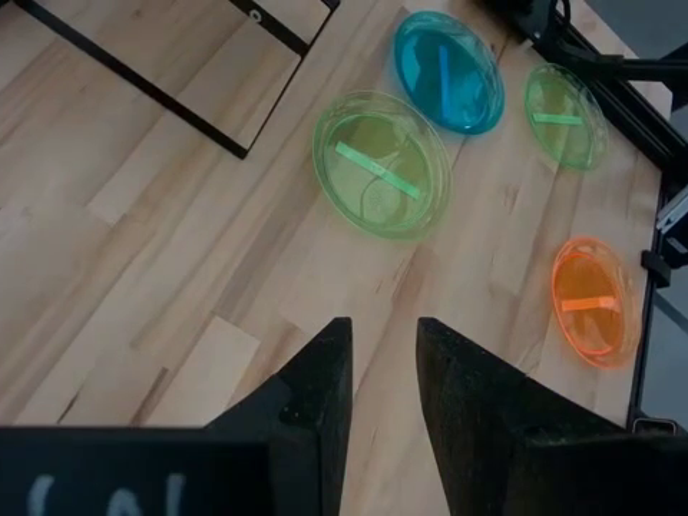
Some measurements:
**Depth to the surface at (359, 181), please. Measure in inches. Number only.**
17.6

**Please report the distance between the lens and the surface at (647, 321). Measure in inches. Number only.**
23.5

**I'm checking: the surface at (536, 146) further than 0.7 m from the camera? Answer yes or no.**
No

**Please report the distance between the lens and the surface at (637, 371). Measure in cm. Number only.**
56.3

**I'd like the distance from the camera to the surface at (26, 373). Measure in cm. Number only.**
29.4

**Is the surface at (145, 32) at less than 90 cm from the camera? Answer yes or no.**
Yes

